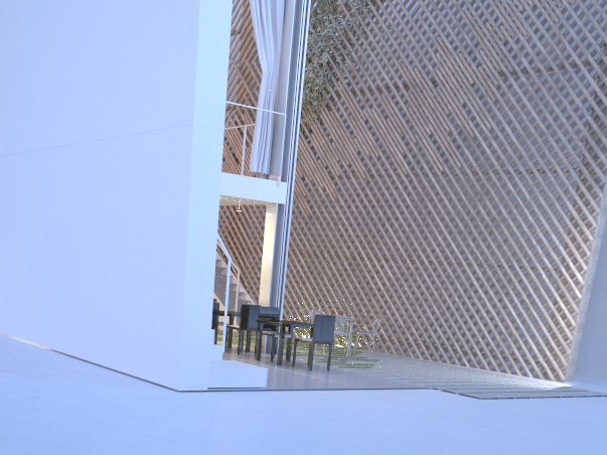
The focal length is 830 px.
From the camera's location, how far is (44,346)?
639cm

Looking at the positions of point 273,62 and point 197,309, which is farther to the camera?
point 273,62

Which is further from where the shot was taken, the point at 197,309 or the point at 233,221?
the point at 233,221

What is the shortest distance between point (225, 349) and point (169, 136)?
2875mm

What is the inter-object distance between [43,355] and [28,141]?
5.47 ft

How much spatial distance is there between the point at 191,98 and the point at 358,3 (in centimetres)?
505

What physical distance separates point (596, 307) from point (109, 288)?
4932 millimetres

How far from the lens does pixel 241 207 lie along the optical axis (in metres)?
10.7

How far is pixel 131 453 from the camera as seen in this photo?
120 inches

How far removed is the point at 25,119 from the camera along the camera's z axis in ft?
22.2

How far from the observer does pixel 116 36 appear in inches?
220

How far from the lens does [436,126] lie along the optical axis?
8672mm

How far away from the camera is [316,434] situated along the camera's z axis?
382 cm

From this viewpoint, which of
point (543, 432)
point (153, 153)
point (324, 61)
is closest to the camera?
point (543, 432)

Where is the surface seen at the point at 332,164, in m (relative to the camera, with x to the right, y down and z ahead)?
(0.30, -0.59, 9.58)

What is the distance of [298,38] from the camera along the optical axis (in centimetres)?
759

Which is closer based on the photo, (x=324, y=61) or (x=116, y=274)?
(x=116, y=274)

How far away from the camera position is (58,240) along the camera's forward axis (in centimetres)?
621

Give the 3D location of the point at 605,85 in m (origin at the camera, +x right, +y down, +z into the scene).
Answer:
(2.37, -1.01, 7.63)

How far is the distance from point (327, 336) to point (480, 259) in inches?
87.1

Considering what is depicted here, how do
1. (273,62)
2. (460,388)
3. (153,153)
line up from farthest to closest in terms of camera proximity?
1. (273,62)
2. (460,388)
3. (153,153)

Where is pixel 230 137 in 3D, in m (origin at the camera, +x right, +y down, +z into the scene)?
(-0.88, -0.98, 10.85)

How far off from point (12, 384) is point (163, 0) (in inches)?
85.9
